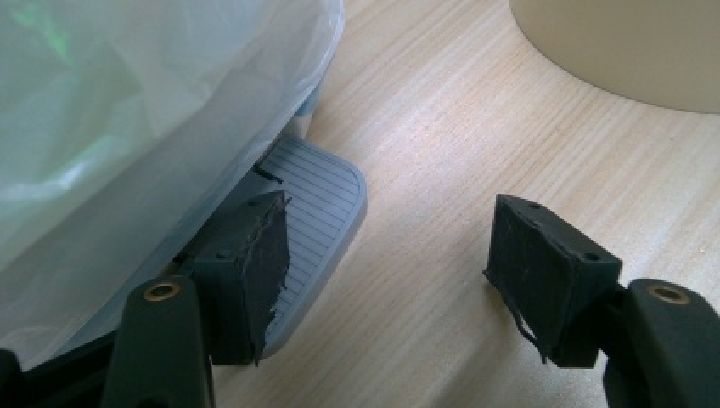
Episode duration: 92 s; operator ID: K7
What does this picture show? A black two-fingered gripper is open above a light wood-grain surface, with a grey ribbed piece and translucent plastic on the left and a beige rounded object at the top right.
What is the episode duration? 92 s
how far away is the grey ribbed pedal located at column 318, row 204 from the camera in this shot Maybe 4.6 in.
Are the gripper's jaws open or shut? Open
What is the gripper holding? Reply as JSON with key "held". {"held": null}
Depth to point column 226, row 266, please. Point column 226, row 266 sits about 2.5 in away.
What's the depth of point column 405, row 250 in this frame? About 4.6 in.
